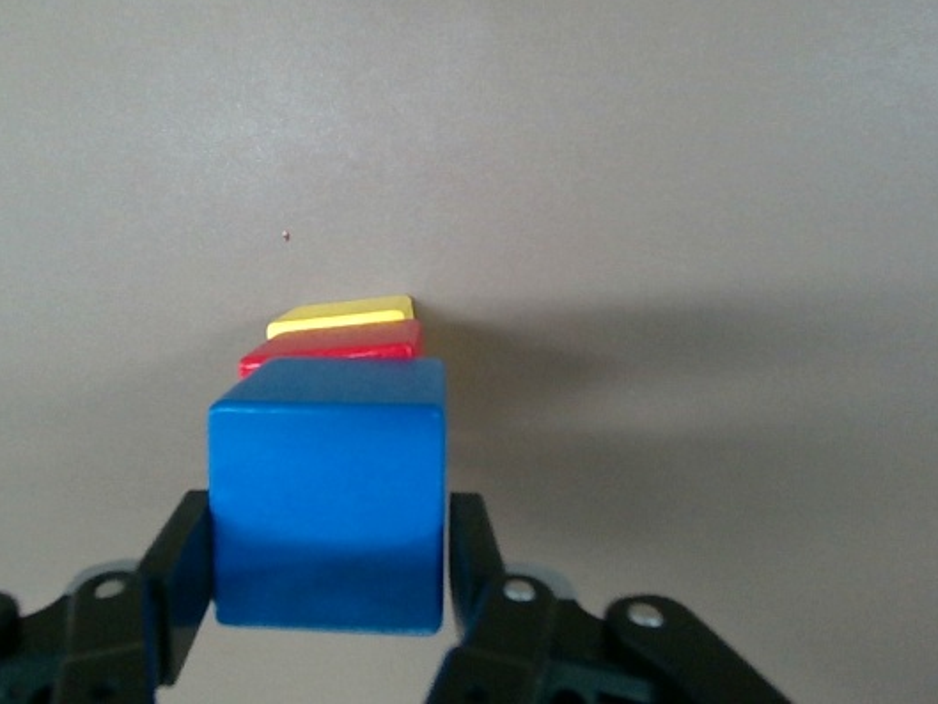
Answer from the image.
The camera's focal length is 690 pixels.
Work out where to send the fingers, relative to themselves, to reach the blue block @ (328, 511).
Move 0.1 centimetres to the left, 1.5 centimetres up and 2.1 centimetres back.
